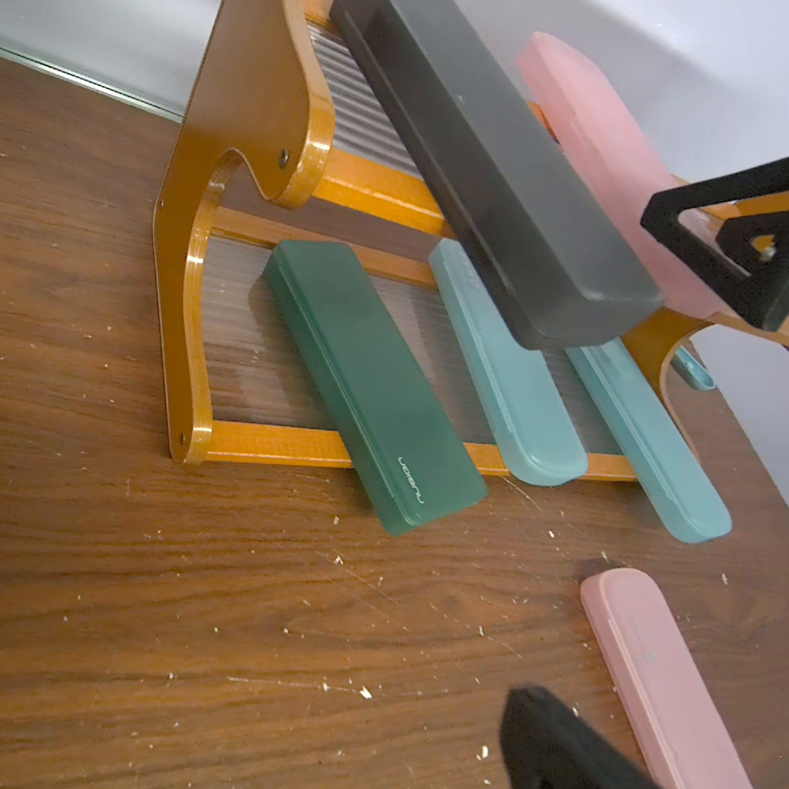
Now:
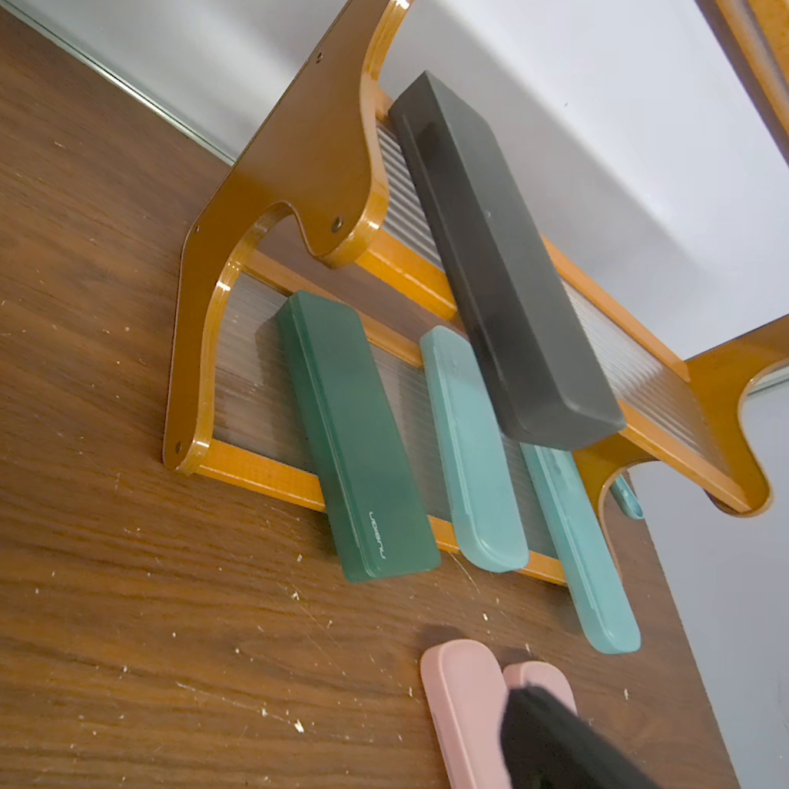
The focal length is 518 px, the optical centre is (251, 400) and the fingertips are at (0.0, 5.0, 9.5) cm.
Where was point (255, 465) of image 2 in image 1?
[267, 437]
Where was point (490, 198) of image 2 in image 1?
[459, 79]
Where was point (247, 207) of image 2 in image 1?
[200, 165]
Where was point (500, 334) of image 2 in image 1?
[497, 233]
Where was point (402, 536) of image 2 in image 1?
[439, 474]
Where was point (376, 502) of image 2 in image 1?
[404, 445]
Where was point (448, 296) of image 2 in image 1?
[430, 205]
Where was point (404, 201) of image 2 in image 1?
[363, 110]
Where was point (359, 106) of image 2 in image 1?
[285, 16]
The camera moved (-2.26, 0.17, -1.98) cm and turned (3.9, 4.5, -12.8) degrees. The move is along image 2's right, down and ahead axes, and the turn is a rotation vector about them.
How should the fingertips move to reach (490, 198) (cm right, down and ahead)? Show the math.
Match in image 1: (459, 79)
Lens distortion: small, but non-square pixels can throw off triangulation
Depth by eye ~ 25.5 cm
Right of the camera ~ 11.8 cm
Down from the camera ~ -9.3 cm
Offset = (right, down, depth) - fingertips = (11.8, -9.3, 25.5) - (0.0, 5.0, 9.5) = (11.8, -14.3, 16.0) cm
Would closing now pinch that exact spot? no
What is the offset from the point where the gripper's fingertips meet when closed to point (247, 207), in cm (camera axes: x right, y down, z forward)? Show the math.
Match in image 1: (200, 165)
Lens distortion: small, but non-square pixels can throw off triangulation
Depth by eye ~ 30.0 cm
Right of the camera ~ -0.2 cm
Down from the camera ~ -10.5 cm
Offset = (right, down, depth) - fingertips = (-0.2, -10.5, 30.0) - (0.0, 5.0, 9.5) = (-0.2, -15.5, 20.5) cm
Would closing now pinch that exact spot? no
